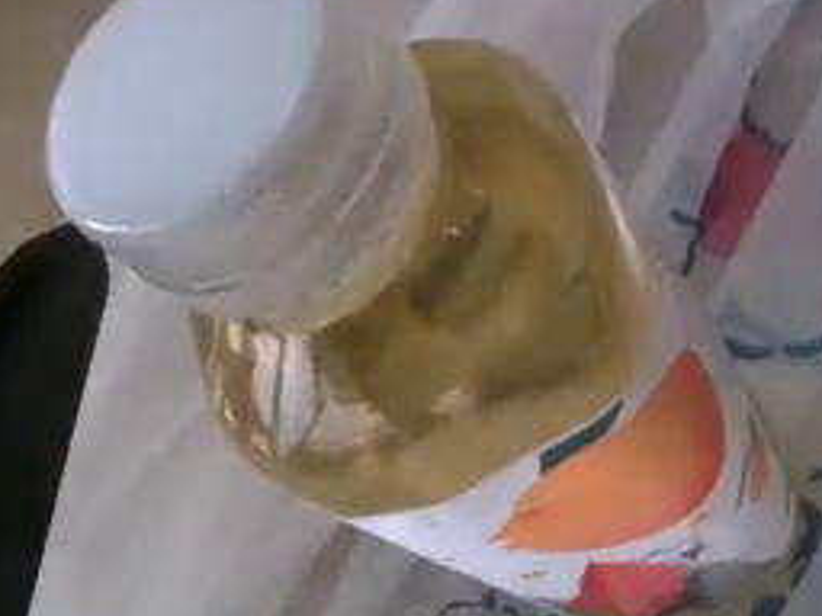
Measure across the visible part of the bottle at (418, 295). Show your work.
True size ≈ 6.0 cm
Opposite edges: (228, 432), (599, 167)
Size in pixels = √((599 − 228)² + (432 − 167)²) = 456 px
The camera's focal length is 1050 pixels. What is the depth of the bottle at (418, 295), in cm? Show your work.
Distance = focal length × true size / size in pixels = 1050 × 6.0 / 456 = 13.8 cm
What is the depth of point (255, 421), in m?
0.13
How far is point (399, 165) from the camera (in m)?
0.12
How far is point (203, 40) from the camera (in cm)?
11.0
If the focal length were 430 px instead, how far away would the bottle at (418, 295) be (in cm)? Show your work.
Distance = focal length × true size / size in pixels = 430 × 6.0 / 456 = 5.7 cm
